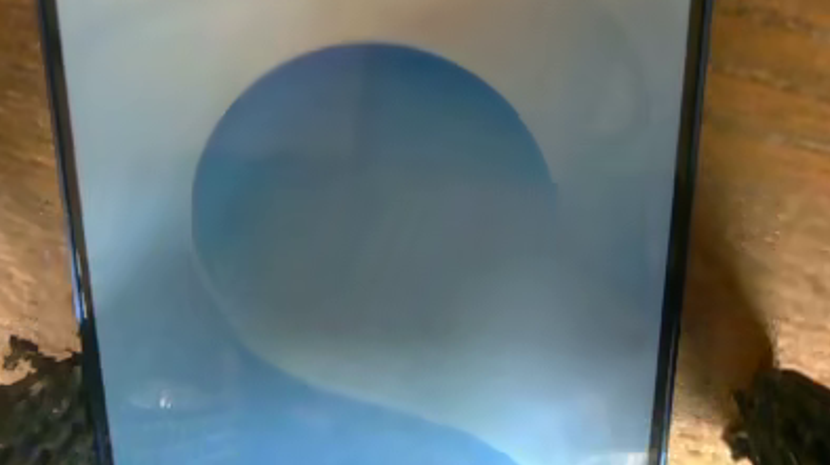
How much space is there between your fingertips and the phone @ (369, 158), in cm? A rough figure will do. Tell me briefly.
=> The separation between the fingertips and the phone @ (369, 158) measures 4 cm.
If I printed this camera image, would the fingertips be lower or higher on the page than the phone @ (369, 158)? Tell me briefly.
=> In the camera image, the fingertips appear lower than the phone @ (369, 158).
